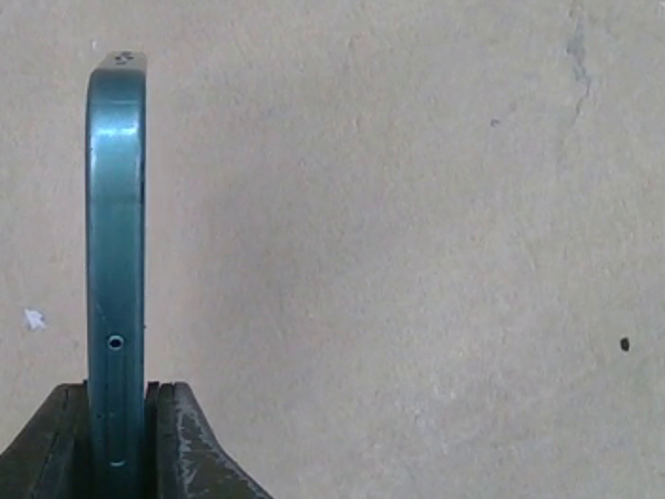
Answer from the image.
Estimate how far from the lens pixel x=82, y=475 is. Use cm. 10.2cm
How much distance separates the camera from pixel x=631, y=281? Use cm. 28.0cm
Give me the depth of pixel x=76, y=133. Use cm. 22.8cm
